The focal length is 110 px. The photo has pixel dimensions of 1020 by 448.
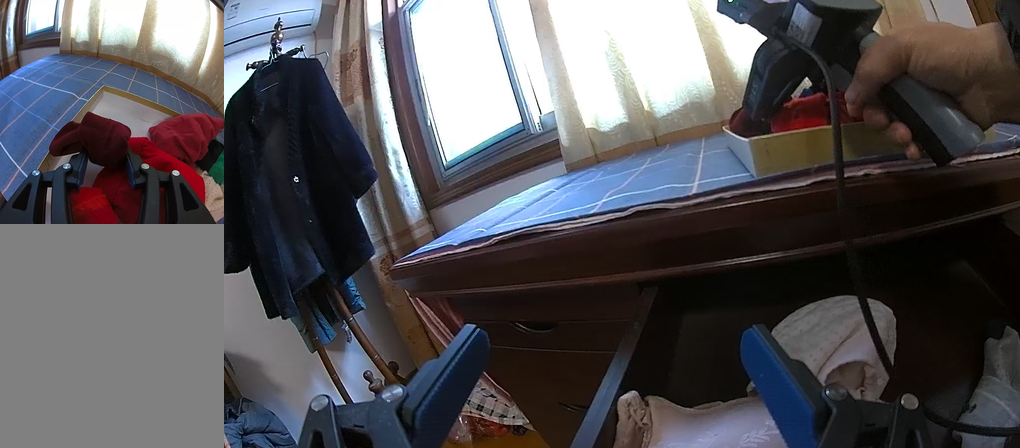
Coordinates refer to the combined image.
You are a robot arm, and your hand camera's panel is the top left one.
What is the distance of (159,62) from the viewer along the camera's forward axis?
40.4cm

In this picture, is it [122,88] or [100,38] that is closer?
[122,88]

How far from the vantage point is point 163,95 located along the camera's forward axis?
0.32m

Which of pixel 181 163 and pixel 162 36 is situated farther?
pixel 162 36

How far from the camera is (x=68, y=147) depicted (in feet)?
0.32

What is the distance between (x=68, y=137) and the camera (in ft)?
0.32

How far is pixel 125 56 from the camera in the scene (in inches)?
17.59

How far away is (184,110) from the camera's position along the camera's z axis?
282mm

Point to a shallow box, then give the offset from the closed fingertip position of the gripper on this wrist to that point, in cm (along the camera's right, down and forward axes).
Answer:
(97,100), offset (-2.2, -6.8, 8.0)

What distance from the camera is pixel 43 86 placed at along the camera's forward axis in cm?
24.5

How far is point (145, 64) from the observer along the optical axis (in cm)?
43.5

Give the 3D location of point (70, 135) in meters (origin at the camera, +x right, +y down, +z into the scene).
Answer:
(-0.042, 0.023, 0.098)

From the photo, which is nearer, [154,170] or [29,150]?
[154,170]

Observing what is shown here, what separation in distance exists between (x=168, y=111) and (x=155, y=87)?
6.10 inches

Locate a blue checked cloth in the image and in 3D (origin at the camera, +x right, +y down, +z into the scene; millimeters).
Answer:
(35, 103), at (-170, -22, 190)

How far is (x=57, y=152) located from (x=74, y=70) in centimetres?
31.9

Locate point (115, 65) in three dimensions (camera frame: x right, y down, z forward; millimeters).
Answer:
(19, -203, 435)

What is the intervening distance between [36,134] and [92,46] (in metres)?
0.49

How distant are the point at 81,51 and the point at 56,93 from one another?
1.319 ft
